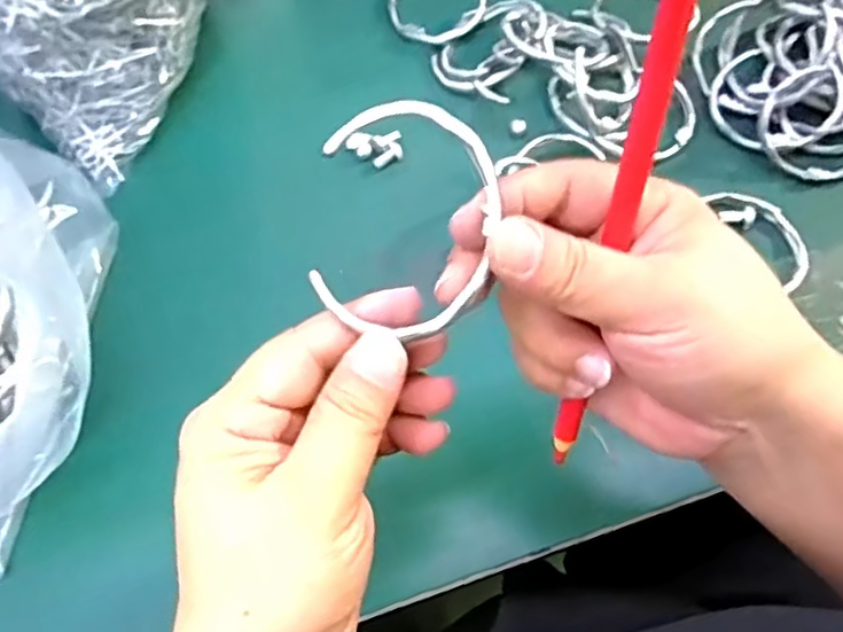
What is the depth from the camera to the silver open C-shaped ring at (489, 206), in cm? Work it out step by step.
Edge pixels: (405, 99), (405, 344)
Physical size parallel to the image plane ≈ 7.1 cm
Size in the image = 344 − 99 = 245 px
Focal length ≈ 710 px
Distance = focal length × physical size / size in the image = 710 × 7.1 / 245 = 20.6 cm
